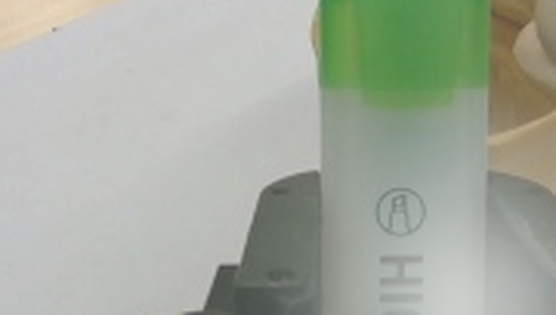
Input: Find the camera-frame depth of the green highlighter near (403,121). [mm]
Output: 85 millimeters
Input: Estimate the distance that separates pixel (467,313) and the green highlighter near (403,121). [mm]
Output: 28 millimeters
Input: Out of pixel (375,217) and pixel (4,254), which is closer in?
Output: pixel (375,217)
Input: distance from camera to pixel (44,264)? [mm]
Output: 242 millimeters
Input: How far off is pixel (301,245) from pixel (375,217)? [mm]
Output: 11 millimeters
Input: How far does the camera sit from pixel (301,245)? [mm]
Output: 83 millimeters
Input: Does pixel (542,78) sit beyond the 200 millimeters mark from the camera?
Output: no
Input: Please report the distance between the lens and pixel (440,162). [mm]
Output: 85 millimeters
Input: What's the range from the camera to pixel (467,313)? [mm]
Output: 89 millimeters
